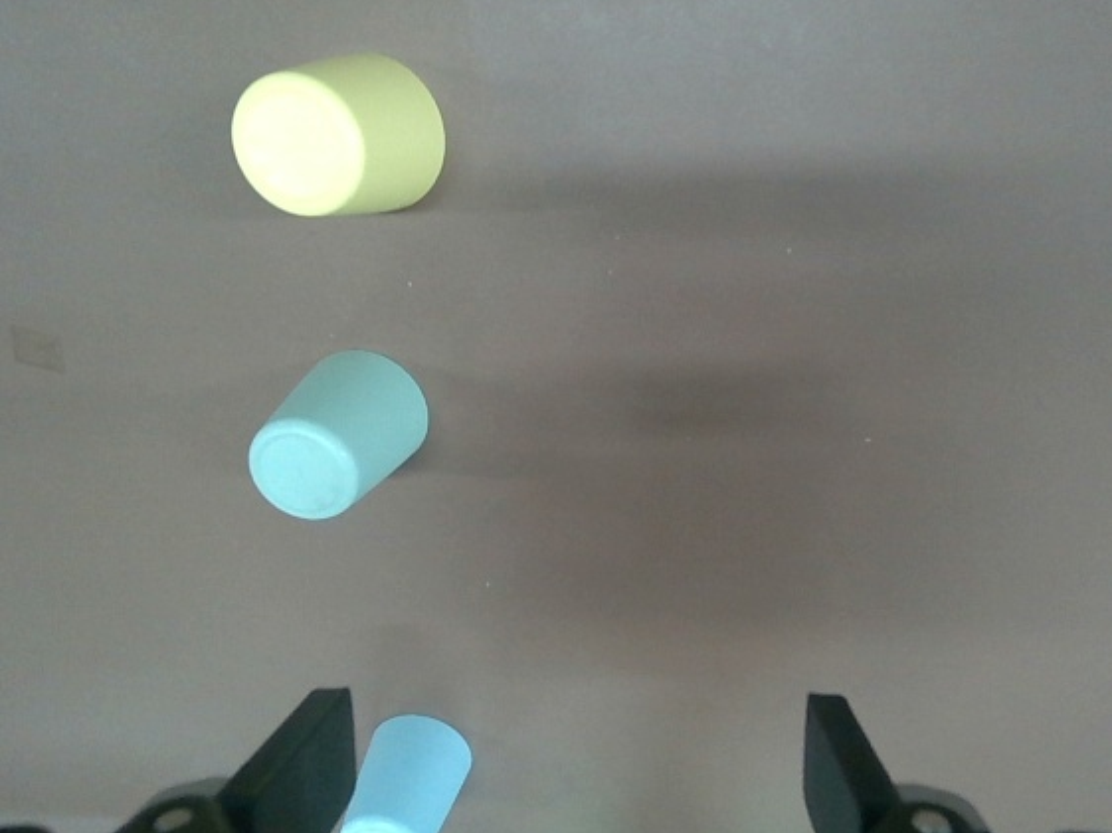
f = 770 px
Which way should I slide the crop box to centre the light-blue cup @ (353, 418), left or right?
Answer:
left
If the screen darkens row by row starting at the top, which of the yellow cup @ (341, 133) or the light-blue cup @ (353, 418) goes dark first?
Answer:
the yellow cup
